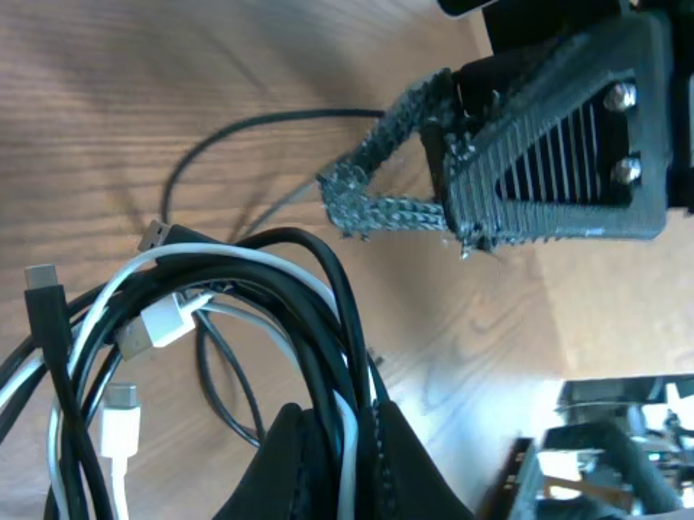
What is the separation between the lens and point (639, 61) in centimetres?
12.8

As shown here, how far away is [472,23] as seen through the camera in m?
0.92

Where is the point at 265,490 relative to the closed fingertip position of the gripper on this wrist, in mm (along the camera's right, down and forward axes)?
(-8, -4, -35)

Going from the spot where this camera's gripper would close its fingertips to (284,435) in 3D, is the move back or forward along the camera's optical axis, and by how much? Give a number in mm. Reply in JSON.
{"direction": "back", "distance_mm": 20}

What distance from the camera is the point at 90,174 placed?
25.9 cm

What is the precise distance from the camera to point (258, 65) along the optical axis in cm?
39.3

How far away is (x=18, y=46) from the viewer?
0.793ft

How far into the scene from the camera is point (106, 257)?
25.7 centimetres

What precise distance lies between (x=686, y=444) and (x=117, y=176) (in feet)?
8.24

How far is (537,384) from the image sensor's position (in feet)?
2.64

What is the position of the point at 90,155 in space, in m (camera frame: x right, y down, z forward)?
(-0.145, -0.059, 0.261)

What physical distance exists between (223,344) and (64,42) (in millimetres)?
201

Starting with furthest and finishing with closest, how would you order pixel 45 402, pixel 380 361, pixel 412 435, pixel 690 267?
pixel 690 267 > pixel 380 361 > pixel 45 402 > pixel 412 435

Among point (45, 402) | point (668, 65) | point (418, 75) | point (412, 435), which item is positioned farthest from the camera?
point (418, 75)

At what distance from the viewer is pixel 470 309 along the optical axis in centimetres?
64.2

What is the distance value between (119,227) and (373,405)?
0.23 m

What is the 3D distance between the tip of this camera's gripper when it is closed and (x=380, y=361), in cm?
35.9

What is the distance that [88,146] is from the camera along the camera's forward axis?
26.2 cm

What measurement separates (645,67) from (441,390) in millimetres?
451

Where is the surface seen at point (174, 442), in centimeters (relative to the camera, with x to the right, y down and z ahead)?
(-9.9, 10.5, 26.7)

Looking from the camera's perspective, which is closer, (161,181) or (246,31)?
(161,181)

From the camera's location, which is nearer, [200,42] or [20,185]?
[20,185]

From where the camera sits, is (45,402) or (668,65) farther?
(45,402)

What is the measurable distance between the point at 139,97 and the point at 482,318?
0.53m

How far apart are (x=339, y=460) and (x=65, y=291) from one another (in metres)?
0.21

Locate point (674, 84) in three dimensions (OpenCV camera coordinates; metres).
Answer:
(0.098, -0.053, 0.141)

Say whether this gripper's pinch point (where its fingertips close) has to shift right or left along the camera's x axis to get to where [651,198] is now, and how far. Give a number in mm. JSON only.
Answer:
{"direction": "right", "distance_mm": 91}
